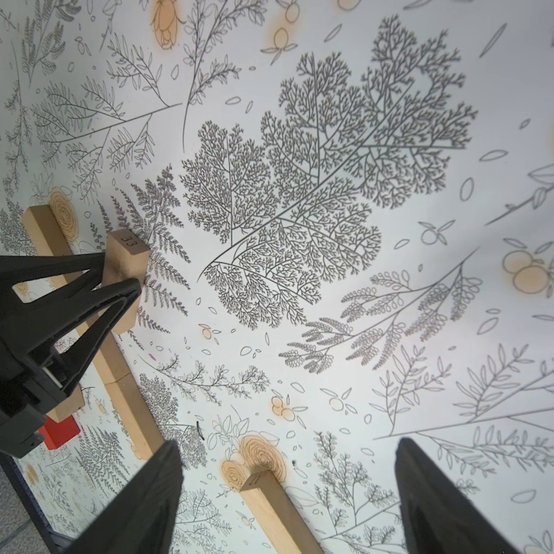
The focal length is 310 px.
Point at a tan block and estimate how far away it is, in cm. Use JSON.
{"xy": [262, 493], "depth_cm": 20.9}
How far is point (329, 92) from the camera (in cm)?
12.7
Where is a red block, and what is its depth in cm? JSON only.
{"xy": [62, 431], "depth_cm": 37.2}
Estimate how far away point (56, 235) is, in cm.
26.0
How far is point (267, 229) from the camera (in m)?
0.16
